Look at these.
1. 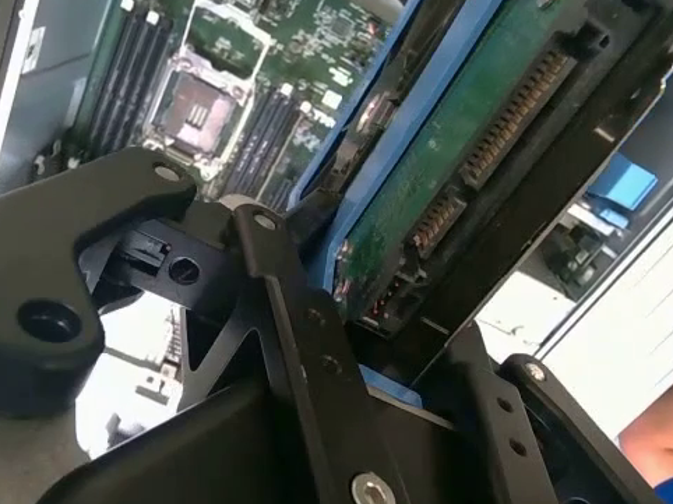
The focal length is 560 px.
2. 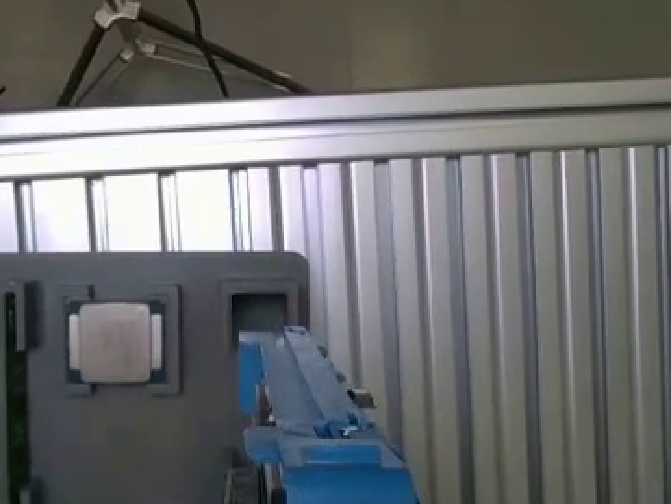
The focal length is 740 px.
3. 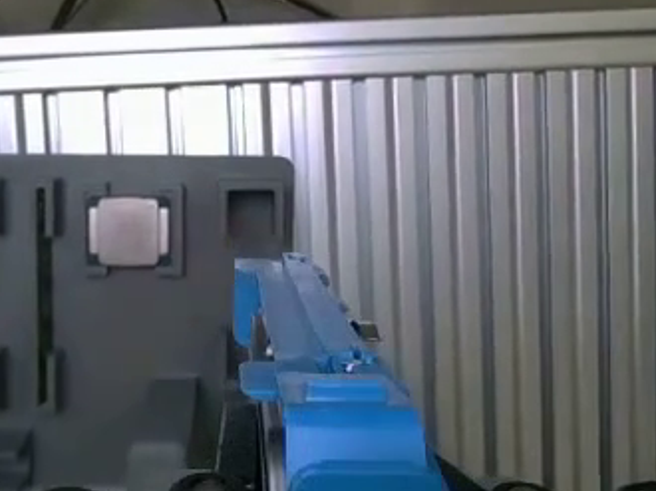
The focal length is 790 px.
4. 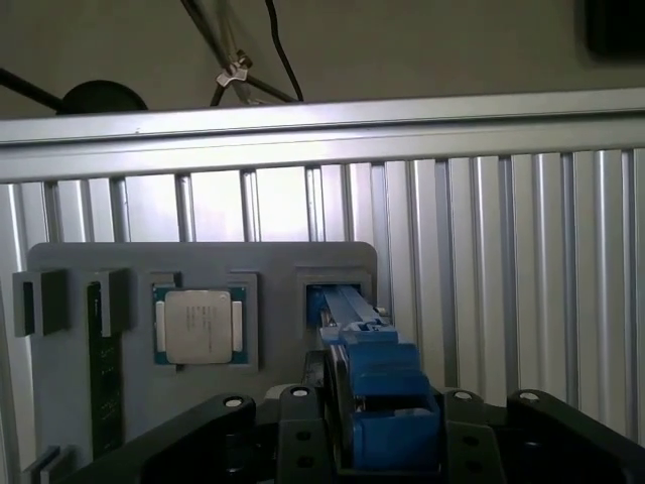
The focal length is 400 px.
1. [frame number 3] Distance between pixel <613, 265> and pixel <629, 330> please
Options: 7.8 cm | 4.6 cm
4.6 cm
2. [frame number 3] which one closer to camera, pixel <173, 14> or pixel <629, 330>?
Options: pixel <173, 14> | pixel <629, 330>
pixel <629, 330>
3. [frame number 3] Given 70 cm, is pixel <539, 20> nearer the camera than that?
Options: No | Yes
Yes
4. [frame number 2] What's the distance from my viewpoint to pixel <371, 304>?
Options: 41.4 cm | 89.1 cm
41.4 cm
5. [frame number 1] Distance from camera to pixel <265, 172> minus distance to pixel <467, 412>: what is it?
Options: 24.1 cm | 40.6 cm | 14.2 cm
40.6 cm
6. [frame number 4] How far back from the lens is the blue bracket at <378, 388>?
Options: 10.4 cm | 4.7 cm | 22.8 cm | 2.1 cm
10.4 cm
